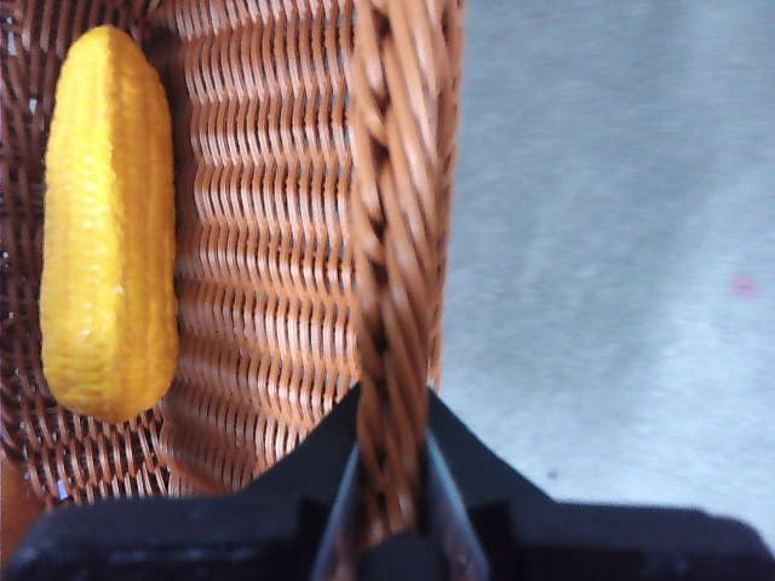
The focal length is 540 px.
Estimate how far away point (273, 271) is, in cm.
19.3
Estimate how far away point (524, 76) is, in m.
0.28
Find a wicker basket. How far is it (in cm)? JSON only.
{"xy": [264, 78], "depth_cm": 18.9}
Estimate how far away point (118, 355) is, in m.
0.20
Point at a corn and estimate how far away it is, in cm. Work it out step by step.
Location: (109, 329)
Edges: (101, 27), (111, 420)
Size in the image = √((111 − 101)² + (420 − 27)²) = 393 px
True size ≈ 14.5 cm
Distance from the camera = focal length × true size / size in the image = 540 × 14.5 / 393 = 19.9 cm
